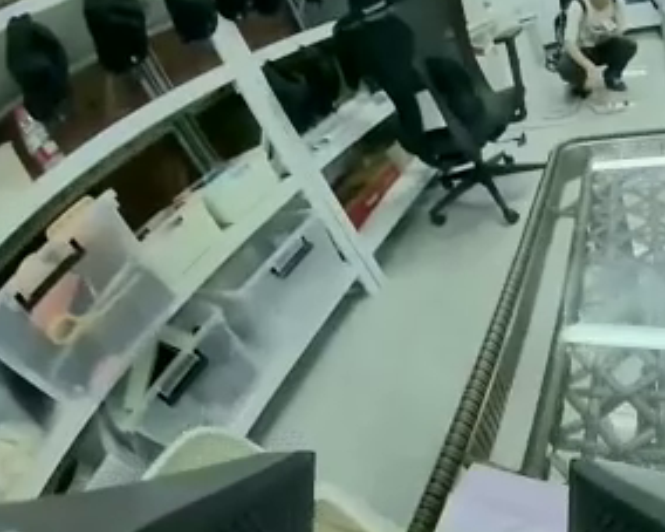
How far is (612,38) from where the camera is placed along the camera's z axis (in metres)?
1.641

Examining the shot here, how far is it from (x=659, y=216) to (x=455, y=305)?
97.9 centimetres

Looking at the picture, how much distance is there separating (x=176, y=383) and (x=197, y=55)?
1451mm

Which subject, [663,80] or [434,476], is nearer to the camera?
[434,476]

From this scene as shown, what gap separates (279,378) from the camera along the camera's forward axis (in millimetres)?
1162

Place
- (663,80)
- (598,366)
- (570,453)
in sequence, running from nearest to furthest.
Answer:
(570,453) → (598,366) → (663,80)

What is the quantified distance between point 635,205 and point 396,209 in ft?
4.602

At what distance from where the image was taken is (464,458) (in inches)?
7.22

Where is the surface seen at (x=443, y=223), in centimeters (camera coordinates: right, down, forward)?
(52.8, -21.1, 163.3)

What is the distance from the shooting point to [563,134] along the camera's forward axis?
1700mm

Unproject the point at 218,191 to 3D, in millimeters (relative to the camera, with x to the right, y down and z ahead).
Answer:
(-343, -221, 1076)

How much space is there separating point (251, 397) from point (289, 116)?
3.107 ft

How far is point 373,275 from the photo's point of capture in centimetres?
149.0

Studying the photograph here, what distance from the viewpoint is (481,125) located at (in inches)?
47.29

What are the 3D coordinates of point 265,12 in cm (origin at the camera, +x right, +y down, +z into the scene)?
(-28.6, -89.7, 116.5)

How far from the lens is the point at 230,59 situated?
1.067 m

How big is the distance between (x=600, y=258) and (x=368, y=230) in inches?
53.55

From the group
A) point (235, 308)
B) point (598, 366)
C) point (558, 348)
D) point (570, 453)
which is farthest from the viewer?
point (235, 308)

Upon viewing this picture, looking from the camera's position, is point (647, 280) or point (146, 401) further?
point (146, 401)

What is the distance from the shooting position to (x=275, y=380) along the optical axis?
3.800 feet

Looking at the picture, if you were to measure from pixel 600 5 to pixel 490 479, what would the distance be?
9.200ft

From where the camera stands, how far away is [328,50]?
1275 millimetres
